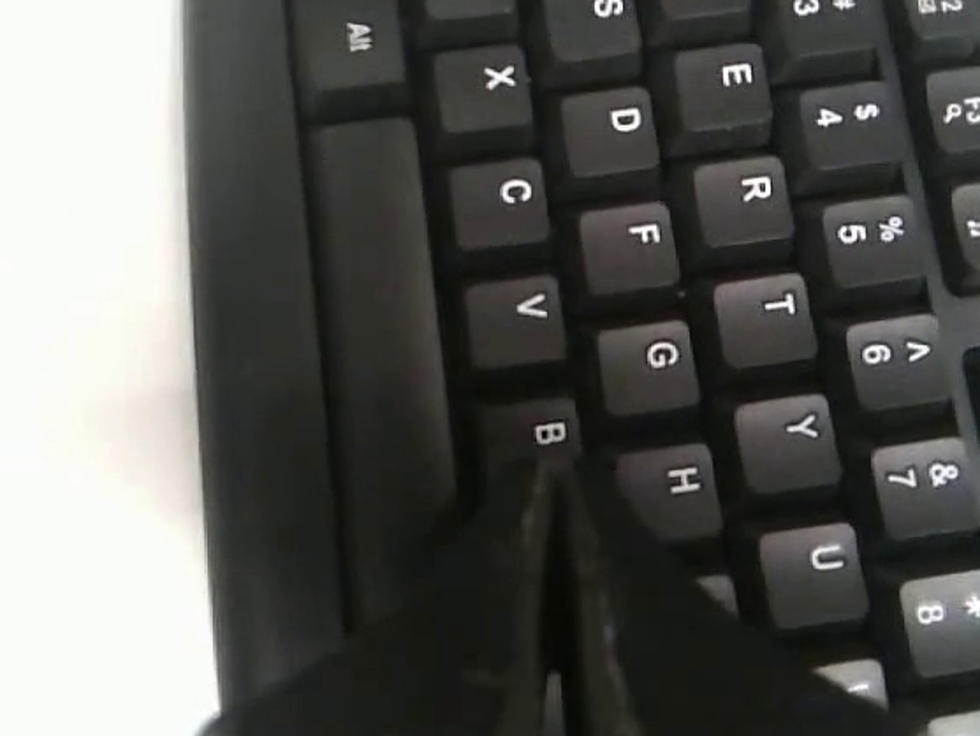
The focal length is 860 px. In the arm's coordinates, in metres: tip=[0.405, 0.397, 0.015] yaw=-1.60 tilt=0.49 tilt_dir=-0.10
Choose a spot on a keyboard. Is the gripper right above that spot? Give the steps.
Keyboard: at (713, 217)
Spot straight below the gripper: (553, 560)
Gap right in the image ≈ 0.024 m
Gap up in the image ≈ 0.052 m
Image right, in the arm's axes = (cos(yaw), sin(yaw)) = (cos(-1.60), sin(-1.60)) = (-0.029, -1.000)
Image up, in the arm's axes = (-sin(yaw), cos(yaw)) = (1.000, -0.029)
Move = gap right * image right + gap up * image up = 0.024 * (-0.029, -1.000) + 0.052 * (1.000, -0.029) = (0.051, -0.026) m
Target = tip + move = (0.405, 0.397) + (0.051, -0.026) = (0.456, 0.371) m
Length of the move = sqrt(0.051^2 + (-0.026)^2) = 0.057 m
Lined up (within 0.02 m)? 0.057 >= 0.02, so no
